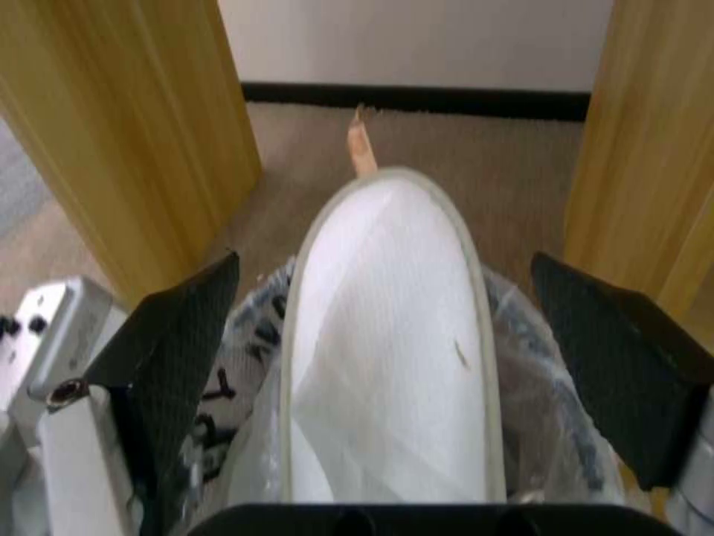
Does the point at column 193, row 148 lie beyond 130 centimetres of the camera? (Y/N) N
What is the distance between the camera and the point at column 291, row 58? 91.8 centimetres
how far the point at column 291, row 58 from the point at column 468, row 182 52.0 centimetres
